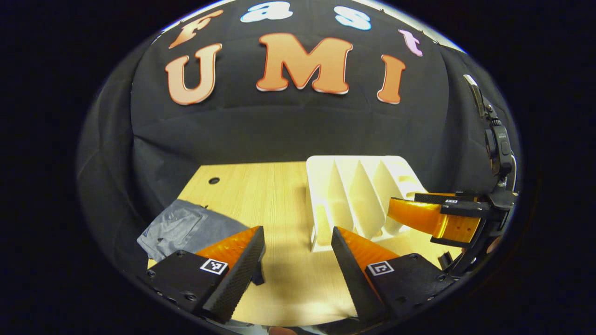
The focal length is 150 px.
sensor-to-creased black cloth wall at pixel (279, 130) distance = 55.8 cm
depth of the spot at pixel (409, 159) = 59.2 cm
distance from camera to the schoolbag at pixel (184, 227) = 27.2 cm
